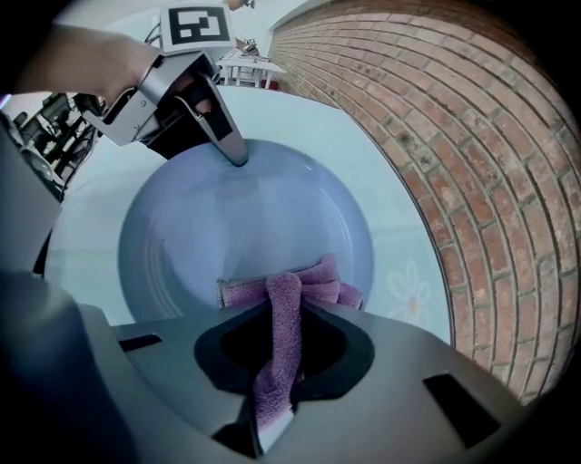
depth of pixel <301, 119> Depth: 29.3 centimetres.
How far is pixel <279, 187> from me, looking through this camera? Depth: 16.4 centimetres.
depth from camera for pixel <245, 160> Depth: 15.2 centimetres.
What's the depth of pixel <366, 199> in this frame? Approximately 22.0 centimetres.
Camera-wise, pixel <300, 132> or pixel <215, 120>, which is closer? pixel <215, 120>
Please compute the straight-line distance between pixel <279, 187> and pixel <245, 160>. 5.2 centimetres or so.
